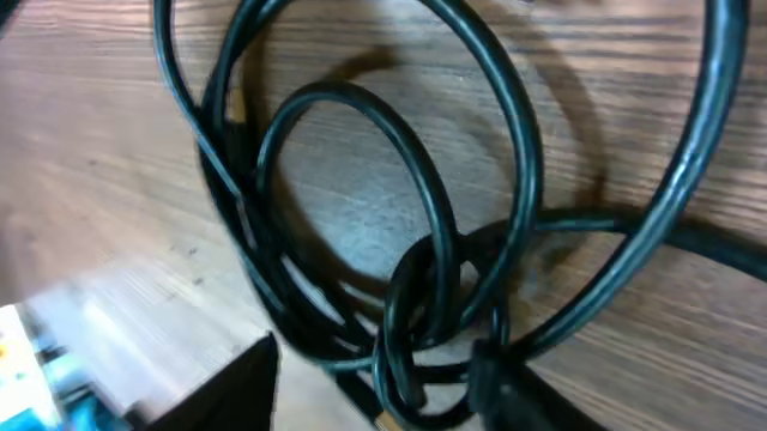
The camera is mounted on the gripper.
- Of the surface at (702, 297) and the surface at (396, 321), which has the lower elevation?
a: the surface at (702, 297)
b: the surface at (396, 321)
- a: the surface at (702, 297)
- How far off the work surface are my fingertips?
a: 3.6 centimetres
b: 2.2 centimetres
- a: 3.6 centimetres
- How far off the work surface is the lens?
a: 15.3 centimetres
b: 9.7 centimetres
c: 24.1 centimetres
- b: 9.7 centimetres
